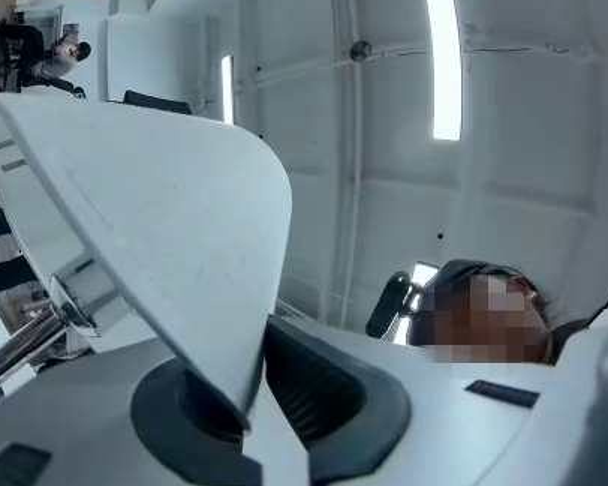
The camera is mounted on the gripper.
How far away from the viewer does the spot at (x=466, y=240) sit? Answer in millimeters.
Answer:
Looks like 2284 mm.
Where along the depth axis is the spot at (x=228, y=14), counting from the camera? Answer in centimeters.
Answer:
Its depth is about 244.0 cm.
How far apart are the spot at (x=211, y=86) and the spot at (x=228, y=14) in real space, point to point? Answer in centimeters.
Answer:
Looks like 131.9 cm.
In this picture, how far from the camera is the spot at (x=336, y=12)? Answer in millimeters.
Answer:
Its depth is about 1794 mm.
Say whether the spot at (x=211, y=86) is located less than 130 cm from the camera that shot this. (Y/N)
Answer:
N.
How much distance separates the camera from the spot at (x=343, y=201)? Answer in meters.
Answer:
Depth: 2.847 m.
